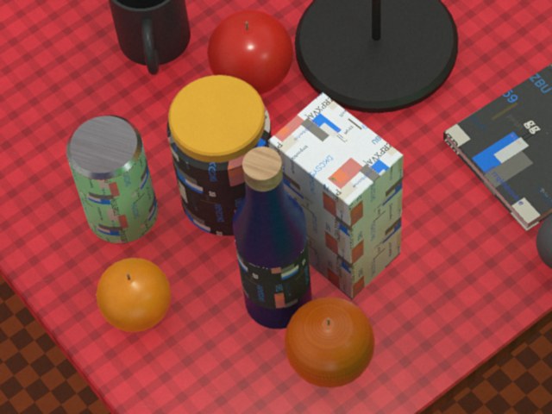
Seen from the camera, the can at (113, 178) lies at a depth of 1.35 meters.
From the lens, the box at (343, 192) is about 1.27 meters away.
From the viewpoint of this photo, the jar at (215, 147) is 1.33 meters away.
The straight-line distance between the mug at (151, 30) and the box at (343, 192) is 0.31 meters.
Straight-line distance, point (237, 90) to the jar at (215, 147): 0.06 meters.
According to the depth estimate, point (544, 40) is 1.54 meters from the camera.
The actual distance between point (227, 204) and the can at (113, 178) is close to 0.11 meters.
